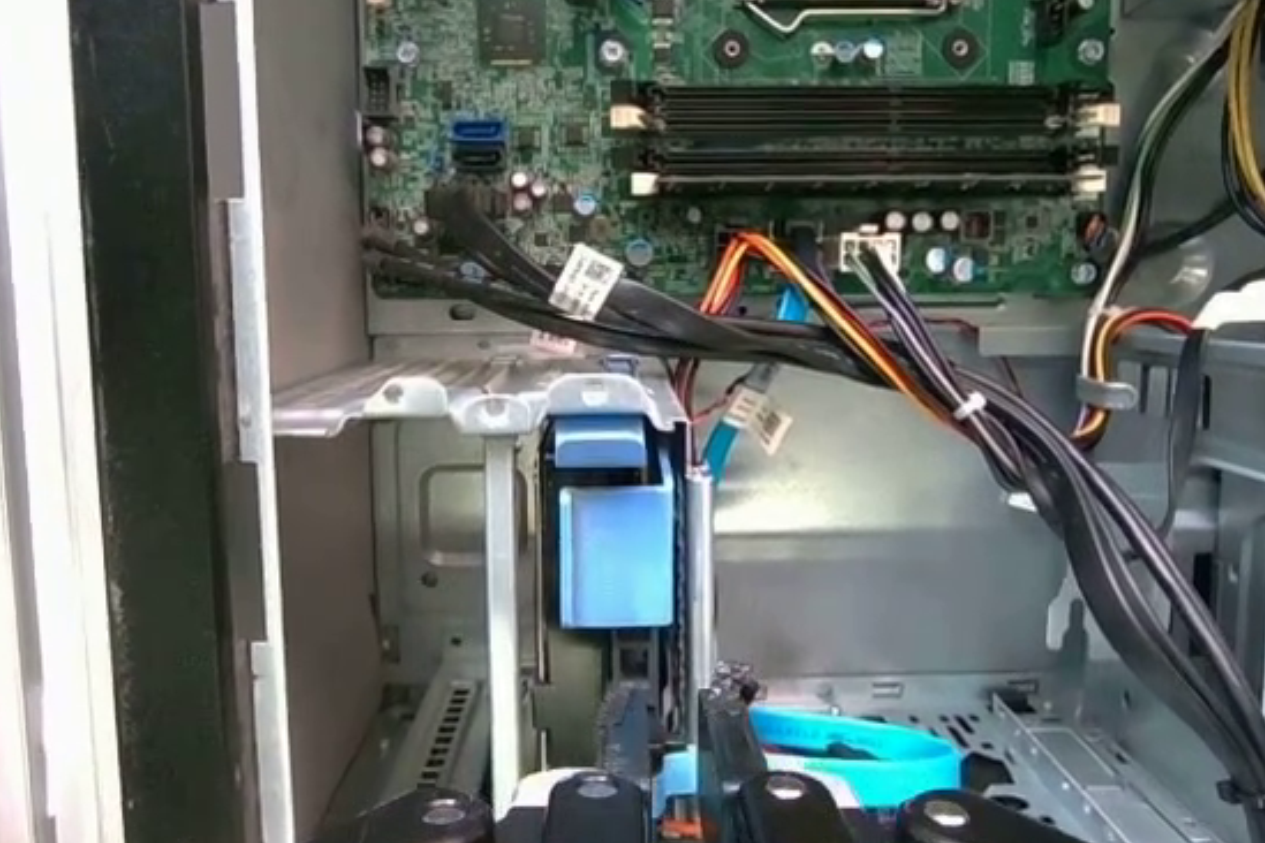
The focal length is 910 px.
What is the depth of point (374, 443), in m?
0.323
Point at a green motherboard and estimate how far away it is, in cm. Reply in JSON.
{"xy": [570, 90], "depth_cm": 29.8}
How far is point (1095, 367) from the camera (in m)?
0.288
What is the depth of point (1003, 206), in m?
0.304
